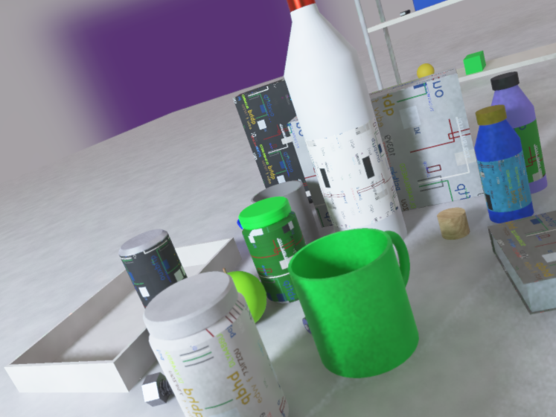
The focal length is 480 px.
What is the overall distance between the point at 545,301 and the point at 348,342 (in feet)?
0.536

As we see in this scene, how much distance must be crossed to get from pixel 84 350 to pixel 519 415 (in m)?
0.497

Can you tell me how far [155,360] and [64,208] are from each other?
1439 mm

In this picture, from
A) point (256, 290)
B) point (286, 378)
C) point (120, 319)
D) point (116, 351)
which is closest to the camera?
point (286, 378)

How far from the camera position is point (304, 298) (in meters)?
0.389

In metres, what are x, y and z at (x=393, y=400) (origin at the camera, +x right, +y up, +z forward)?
(0.086, -0.142, 0.357)

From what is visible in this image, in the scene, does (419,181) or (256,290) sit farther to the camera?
(419,181)

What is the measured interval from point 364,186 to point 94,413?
37.1 cm

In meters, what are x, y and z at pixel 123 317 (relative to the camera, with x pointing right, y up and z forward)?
(-0.211, -0.149, 0.657)

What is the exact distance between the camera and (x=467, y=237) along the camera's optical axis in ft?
1.800

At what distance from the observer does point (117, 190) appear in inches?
69.46

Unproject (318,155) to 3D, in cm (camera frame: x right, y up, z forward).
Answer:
(4.8, 6.2, 56.6)

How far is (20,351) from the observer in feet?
2.214

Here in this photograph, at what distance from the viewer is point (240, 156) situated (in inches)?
60.76

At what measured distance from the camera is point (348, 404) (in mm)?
368

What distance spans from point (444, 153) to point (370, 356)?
0.348 m

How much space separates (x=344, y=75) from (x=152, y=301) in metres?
0.319

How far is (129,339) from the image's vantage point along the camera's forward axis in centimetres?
58.8

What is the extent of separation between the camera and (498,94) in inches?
22.83

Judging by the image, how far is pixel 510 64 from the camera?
1.381 meters

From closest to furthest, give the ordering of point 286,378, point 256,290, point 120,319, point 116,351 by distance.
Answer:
point 286,378, point 256,290, point 116,351, point 120,319

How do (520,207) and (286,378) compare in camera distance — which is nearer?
(286,378)
